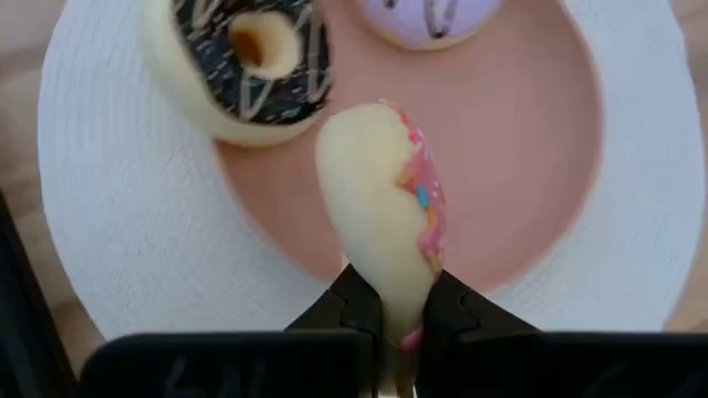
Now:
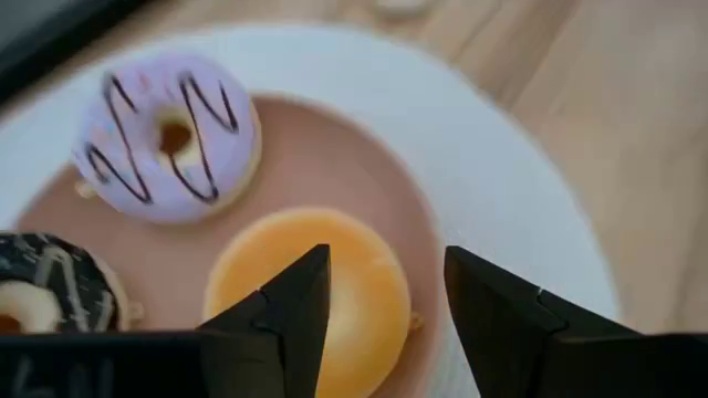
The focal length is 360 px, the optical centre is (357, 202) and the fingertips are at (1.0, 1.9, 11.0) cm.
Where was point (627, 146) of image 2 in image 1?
out of view
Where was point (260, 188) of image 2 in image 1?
[465, 49]
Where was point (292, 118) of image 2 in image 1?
[531, 2]
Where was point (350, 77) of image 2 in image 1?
out of view
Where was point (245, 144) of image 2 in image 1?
[490, 3]
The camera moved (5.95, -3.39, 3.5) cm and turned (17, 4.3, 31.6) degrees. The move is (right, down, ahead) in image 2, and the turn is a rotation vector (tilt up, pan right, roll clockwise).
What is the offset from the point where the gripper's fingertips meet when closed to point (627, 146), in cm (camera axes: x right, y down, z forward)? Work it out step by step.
Match in image 1: out of view, so can't triangulate
Depth ≈ 21.5 cm
Right of the camera ≈ 16.4 cm
Down from the camera ≈ -3.4 cm
Offset = (right, down, depth) − fingertips = (16.4, -3.4, 21.5) − (1.0, 1.9, 11.0) = (15.4, -5.3, 10.5) cm
Between the fingers? no
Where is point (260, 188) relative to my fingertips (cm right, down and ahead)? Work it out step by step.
Match in image 1: (465, 49)
Lens distortion: small
Without the rotation = (465, 49) rotated by (-17, -4.3, -31.6) degrees = (370, 138)
Disparity in x = 370 − 260 = 110 px
Pixels from centre = 370 − 357 = 13 px
Depth = (focal length × move right − pixels from centre × move ahead) / disparity = (360 × 5.95 − 13 × 3.5) / 110 = (2142 − 45.5) / 110 = 2096.5 / 110 = 19.1 cm
Right of the camera = (x − centre x) × depth / focal length = (260 − 357) × 19.1 / 360 = -5.1 cm
Down from the camera = (y − centre y) × depth / focal length = (188 − 202) × 19.1 / 360 = -0.7 cm
Offset = (right, down, depth) − fingertips = (-5.1, -0.7, 19.1) − (1.0, 1.9, 11.0) = (-6.1, -2.6, 8.1) cm
Between the fingers? no
